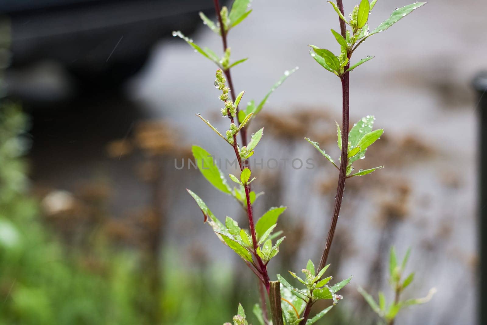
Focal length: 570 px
The camera is separated from the wet leaf at 210,169 by 23.9 centimetres.
The actual length of the small green leaflet at 265,100 is close to 3.0 centimetres.
Taking its longest dimension, the wet leaf at 210,169 measures about 2.5 centimetres.
The actual distance between the small green leaflet at 265,100 and the wet leaf at 210,169 is close to 4.0 centimetres.
